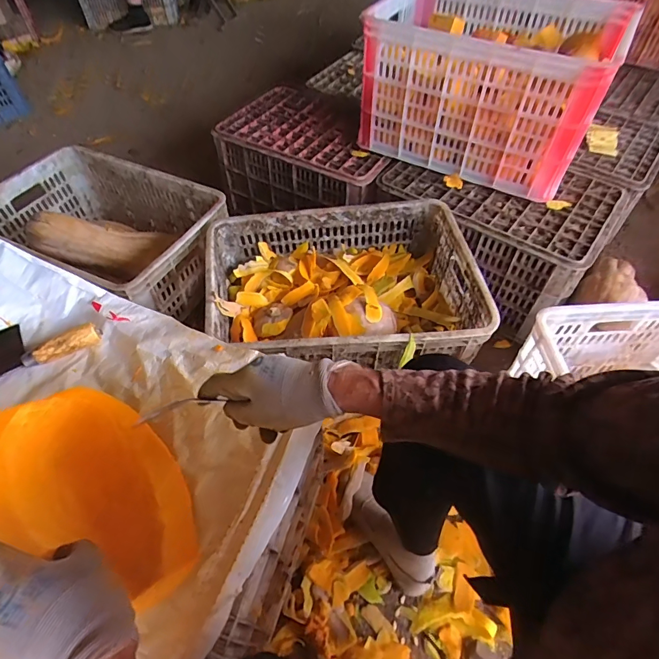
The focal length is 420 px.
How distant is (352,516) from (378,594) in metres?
0.133

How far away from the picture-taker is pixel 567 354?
2.924 ft

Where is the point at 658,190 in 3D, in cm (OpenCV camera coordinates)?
(108.8, -45.9, 138.6)

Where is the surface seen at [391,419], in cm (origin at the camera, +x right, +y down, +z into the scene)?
(6.0, 8.6, 40.4)

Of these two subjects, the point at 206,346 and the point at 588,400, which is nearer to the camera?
the point at 588,400

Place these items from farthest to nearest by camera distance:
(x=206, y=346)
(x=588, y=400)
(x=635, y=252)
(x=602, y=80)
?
(x=635, y=252), (x=602, y=80), (x=206, y=346), (x=588, y=400)

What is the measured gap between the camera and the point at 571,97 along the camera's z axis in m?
0.841

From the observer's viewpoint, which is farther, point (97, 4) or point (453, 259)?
point (97, 4)

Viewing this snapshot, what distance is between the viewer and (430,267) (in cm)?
103.8

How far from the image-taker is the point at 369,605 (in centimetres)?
73.2

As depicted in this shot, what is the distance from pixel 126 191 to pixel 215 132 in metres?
0.293

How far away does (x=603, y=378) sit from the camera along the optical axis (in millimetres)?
332

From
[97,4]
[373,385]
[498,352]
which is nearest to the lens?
[373,385]

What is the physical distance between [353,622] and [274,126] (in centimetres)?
118.1

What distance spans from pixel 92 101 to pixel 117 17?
793mm

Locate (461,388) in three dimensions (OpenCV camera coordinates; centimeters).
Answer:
(12.5, 5.6, 39.5)

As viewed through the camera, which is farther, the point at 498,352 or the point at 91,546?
the point at 498,352

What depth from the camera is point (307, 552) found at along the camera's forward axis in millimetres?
763

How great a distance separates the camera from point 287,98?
124.0 cm

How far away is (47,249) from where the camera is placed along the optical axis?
0.952m

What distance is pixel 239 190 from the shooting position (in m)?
1.284

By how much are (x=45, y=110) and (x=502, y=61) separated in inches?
75.57

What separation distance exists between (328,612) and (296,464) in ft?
1.282
